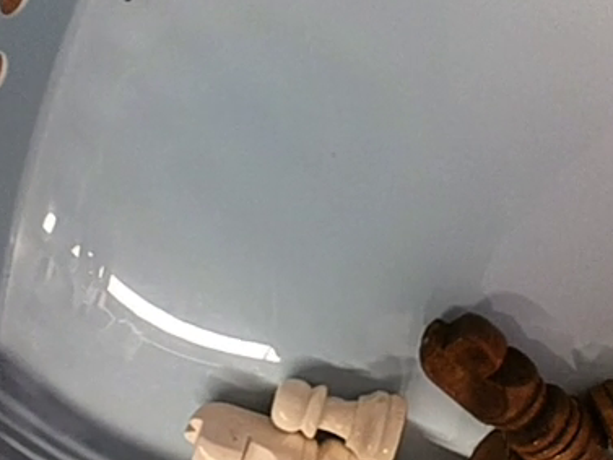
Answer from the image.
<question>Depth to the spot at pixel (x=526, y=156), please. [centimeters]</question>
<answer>Roughly 9.7 cm</answer>
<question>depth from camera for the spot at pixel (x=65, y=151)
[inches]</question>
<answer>Roughly 4.2 in</answer>
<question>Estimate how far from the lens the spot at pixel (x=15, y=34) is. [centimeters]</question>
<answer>Roughly 8.2 cm</answer>
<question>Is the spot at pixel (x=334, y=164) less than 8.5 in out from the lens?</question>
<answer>Yes</answer>
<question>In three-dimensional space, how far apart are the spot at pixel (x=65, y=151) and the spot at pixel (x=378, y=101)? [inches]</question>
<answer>Roughly 2.5 in</answer>
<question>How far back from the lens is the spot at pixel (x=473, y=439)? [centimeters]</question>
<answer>Roughly 12.1 cm</answer>
